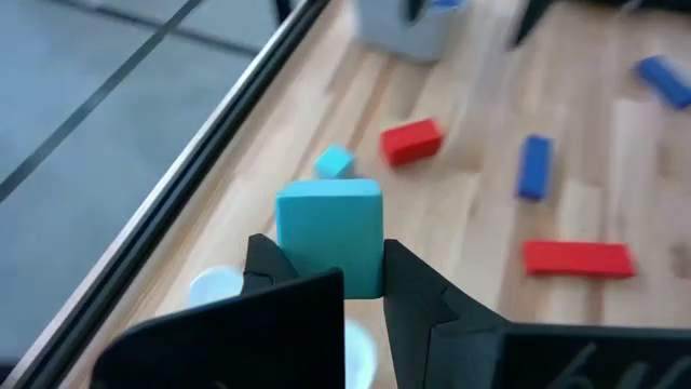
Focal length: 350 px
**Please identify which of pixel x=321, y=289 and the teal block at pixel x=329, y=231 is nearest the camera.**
Pixel x=321, y=289.

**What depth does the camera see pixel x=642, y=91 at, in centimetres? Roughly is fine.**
~43 cm.

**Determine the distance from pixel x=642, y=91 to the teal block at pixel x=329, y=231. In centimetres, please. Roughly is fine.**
~51 cm.

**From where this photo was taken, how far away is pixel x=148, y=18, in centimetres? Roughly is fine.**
~193 cm.

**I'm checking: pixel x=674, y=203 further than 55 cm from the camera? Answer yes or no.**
No.

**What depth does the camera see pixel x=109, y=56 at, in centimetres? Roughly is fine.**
~179 cm.

